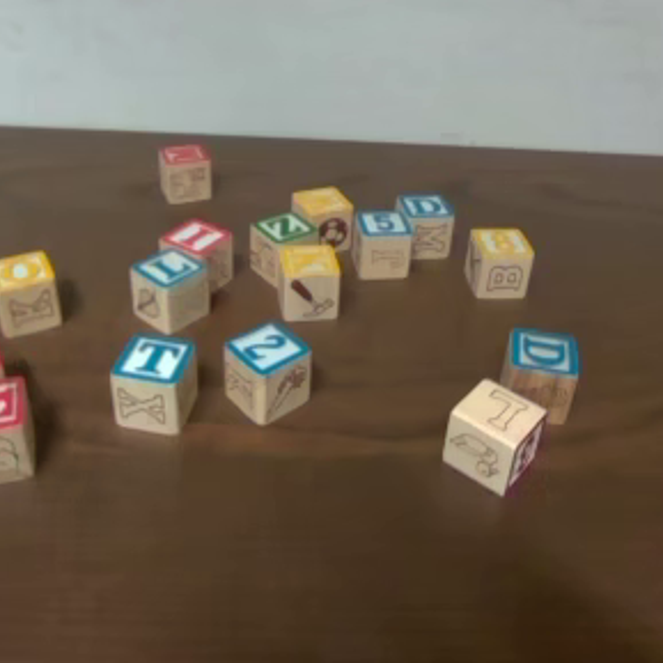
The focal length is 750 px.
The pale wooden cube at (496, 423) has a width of 3.8 cm.
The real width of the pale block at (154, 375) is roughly 3.6 cm.
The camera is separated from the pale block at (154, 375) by 31.8 cm.
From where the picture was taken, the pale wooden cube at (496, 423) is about 30.5 cm away.
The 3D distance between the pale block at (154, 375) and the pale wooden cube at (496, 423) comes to 14.4 cm.
